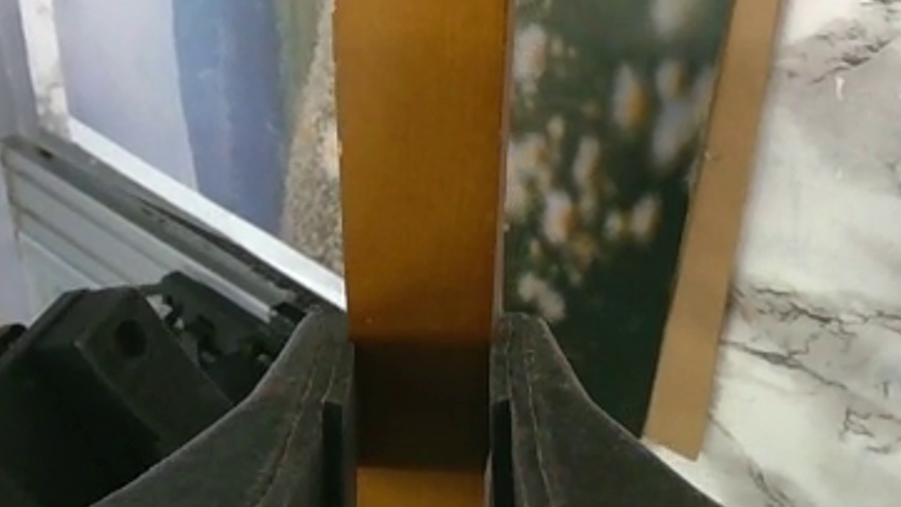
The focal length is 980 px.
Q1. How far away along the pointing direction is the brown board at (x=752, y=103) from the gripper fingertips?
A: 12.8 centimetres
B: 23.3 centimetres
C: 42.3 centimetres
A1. A: 12.8 centimetres

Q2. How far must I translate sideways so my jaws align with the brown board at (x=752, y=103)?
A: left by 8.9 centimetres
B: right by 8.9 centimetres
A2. B: right by 8.9 centimetres

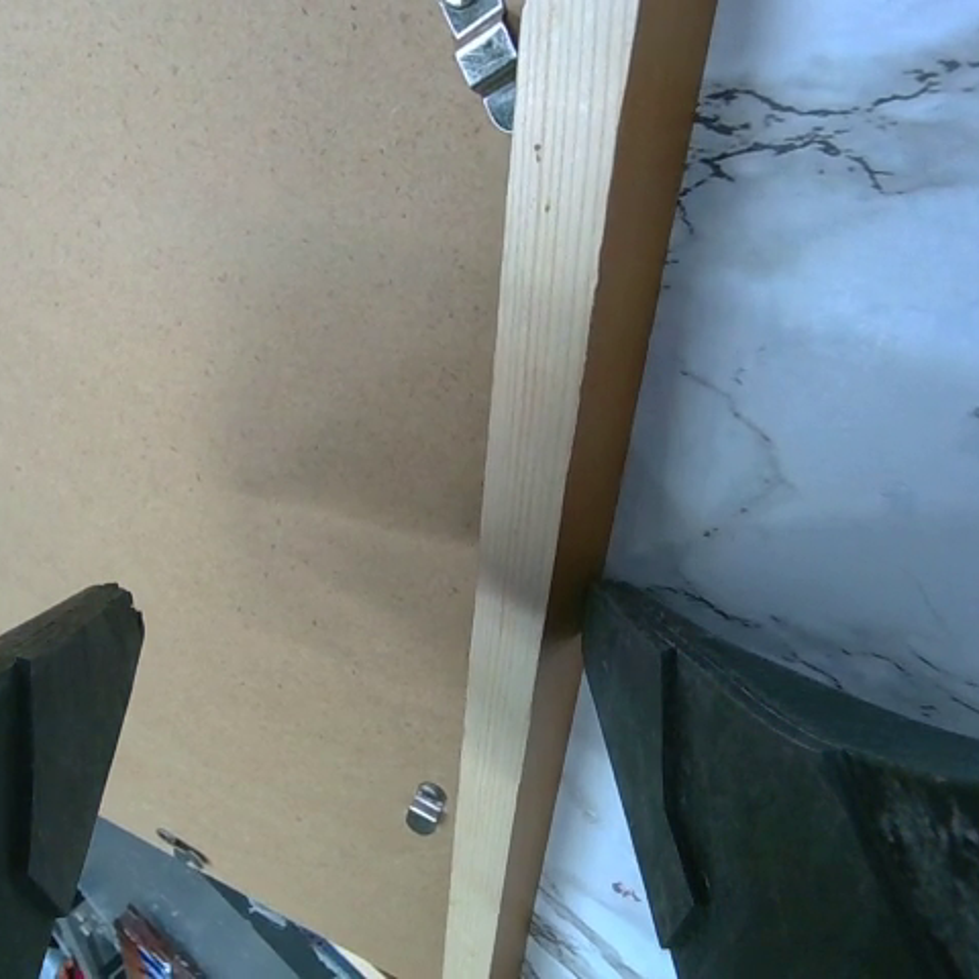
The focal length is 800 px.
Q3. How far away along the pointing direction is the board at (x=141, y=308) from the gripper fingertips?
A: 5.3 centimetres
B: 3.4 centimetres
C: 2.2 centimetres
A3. A: 5.3 centimetres

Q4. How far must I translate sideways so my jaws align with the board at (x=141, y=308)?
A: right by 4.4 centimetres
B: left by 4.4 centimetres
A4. B: left by 4.4 centimetres

